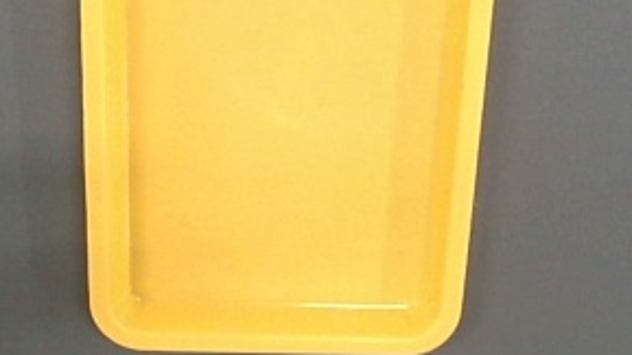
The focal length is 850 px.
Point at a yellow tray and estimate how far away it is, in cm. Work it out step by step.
Pixel: (291, 108)
Edge pixels: (84, 107), (482, 116)
Span in pixels = √((482 - 84)² + (116 - 107)²) = 398 px
True span ≈ 26.5 cm
Distance = focal length · true span / span in pixels = 850 · 26.5 / 398 = 56.6 cm
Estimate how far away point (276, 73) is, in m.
0.58
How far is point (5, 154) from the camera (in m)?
0.60
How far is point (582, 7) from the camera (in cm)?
57.6
